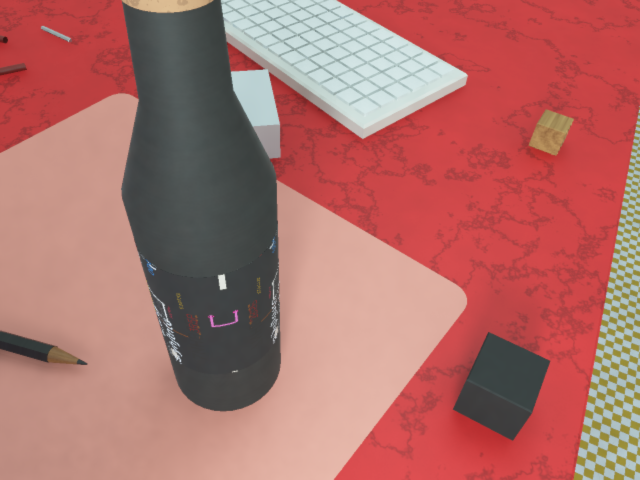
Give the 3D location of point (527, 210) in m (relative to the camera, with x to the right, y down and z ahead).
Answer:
(0.152, -0.022, 0.422)

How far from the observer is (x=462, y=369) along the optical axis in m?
0.33

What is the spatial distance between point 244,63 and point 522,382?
388 millimetres

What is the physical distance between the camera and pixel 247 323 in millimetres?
255

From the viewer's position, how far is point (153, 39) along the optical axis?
16.6cm

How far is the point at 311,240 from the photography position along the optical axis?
0.39 meters

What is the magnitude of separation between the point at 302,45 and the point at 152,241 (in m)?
0.37

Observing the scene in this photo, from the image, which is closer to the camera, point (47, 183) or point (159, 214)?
point (159, 214)

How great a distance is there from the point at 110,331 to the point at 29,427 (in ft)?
0.21

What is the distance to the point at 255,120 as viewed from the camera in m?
0.43

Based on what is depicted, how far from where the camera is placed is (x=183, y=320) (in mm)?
247

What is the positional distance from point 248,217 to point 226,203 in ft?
0.04

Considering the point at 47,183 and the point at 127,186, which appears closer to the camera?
the point at 127,186

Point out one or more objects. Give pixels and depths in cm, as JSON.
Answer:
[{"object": "keyboard", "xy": [339, 60], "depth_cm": 52.4}]

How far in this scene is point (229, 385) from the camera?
0.29m

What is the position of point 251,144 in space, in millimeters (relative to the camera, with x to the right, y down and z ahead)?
(-25, -34, 207)

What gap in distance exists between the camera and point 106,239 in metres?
0.39

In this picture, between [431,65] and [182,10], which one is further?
[431,65]
